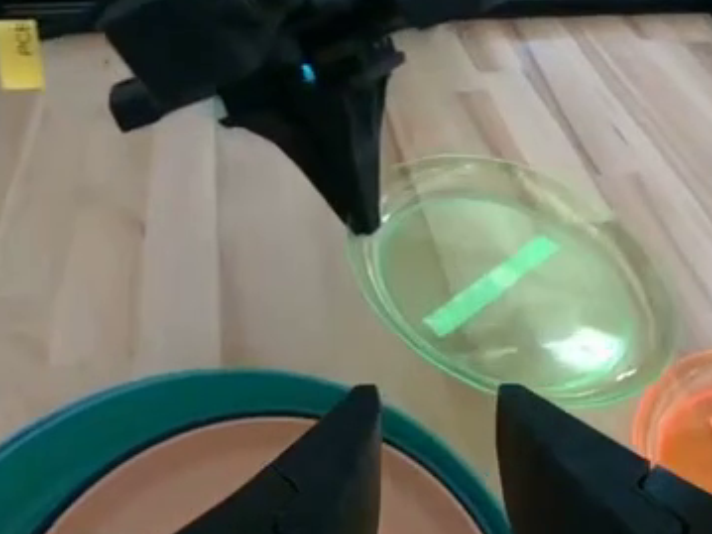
Input: Need to know if the tan-brown plate near [177, 479] is further from the camera than the surface at [213, 8]. Return a boolean.
Output: true
Input: Need to know if the surface at [359, 169] is further from the camera than the surface at [151, 312]. Return a boolean.
Output: false
Input: Need to know if the surface at [0, 171] is further from the camera than the surface at [597, 116]. Return a boolean.
Output: false
Input: Need to know if the surface at [695, 169] is further from the camera than the surface at [465, 34]. Return a boolean.
Output: false
Input: Give the 3D distance separating the surface at [213, 8] and the tan-brown plate near [177, 479]. Measure in millimetres.
Output: 182
